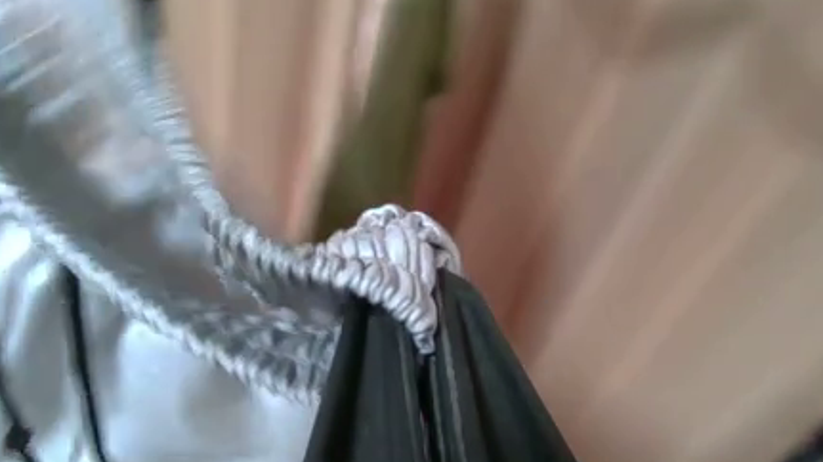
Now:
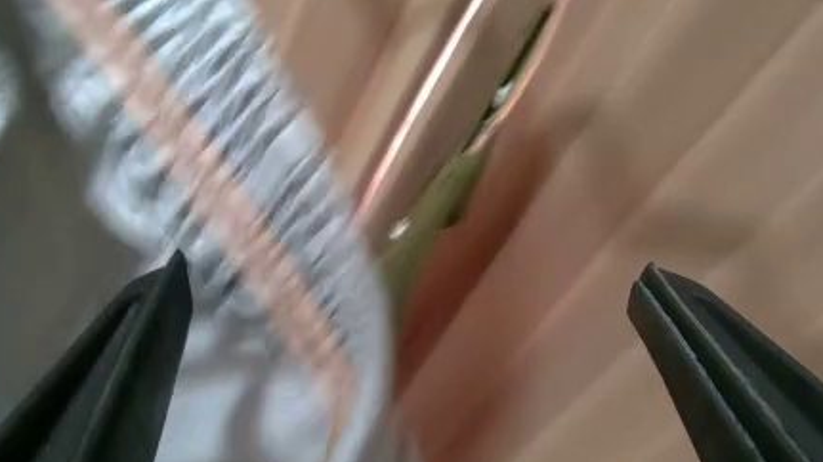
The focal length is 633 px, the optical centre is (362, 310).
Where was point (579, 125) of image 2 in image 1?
out of view
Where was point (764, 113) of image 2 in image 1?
out of view
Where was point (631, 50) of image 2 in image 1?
out of view
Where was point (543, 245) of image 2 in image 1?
[540, 85]
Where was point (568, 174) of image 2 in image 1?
[546, 1]
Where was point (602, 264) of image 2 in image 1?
[605, 87]
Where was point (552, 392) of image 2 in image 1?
[588, 235]
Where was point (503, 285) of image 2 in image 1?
[511, 140]
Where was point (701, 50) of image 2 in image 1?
out of view
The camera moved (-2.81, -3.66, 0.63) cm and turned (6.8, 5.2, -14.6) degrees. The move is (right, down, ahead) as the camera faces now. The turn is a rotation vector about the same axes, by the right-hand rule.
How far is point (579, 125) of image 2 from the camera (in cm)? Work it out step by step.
In image 1: out of view, so can't triangulate
Estimated depth ≈ 59.5 cm
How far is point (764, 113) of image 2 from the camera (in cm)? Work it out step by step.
In image 1: out of view, so can't triangulate
Estimated depth ≈ 50.4 cm
